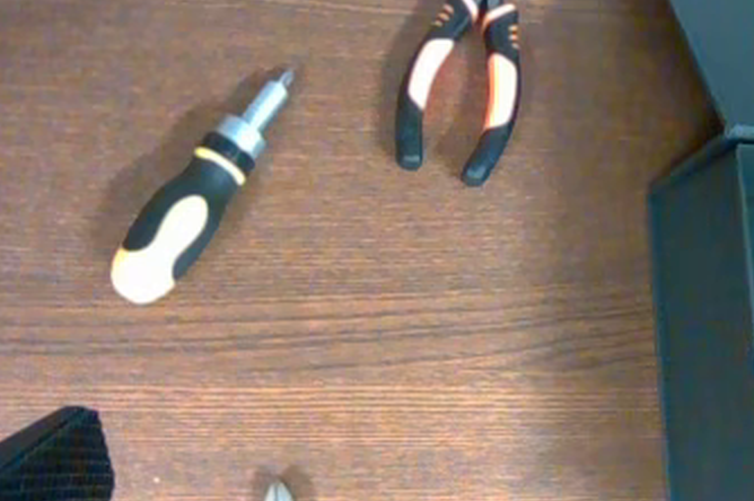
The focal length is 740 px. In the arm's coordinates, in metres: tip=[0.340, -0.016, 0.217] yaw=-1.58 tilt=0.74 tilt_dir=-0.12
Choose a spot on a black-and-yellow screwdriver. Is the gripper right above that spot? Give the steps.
Black-and-yellow screwdriver: pixel (195, 186)
Going straight down, the gripper lands at: (396, 409)
Offset right in the picture ≈ -0.086 m
Offset up in the picture ≈ 0.087 m
Picture right, in the arm's axes = (cos(yaw), sin(yaw)) = (cos(-1.58), sin(-1.58)) = (-0.009, -1.000)
Picture up, in the arm's axes = (-sin(yaw), cos(yaw)) = (1.000, -0.009)
Move = offset right * picture right + offset up * picture up = -0.086 * (-0.009, -1.000) + 0.087 * (1.000, -0.009) = (0.088, 0.085) m
New position = tip + move = (0.340, -0.016) + (0.088, 0.085) = (0.428, 0.069) m
Distance to move = sqrt(0.088^2 + 0.085^2) = 0.122 m
Lined up (within 0.02 m)? 0.122 >= 0.02, so no
